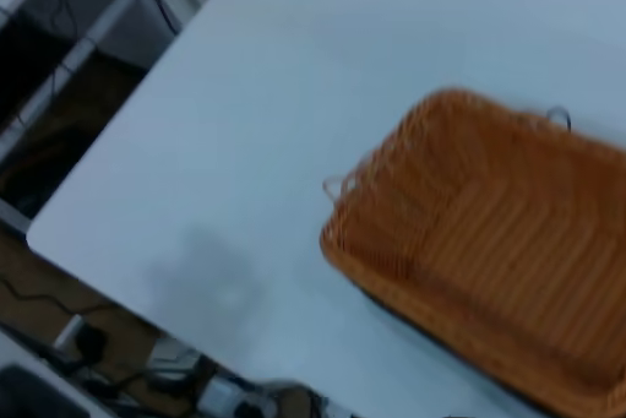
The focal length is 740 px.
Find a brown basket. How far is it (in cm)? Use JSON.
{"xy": [539, 249], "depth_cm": 65.1}
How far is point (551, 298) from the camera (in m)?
0.629
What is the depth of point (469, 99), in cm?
62.7
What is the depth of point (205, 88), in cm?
90.5
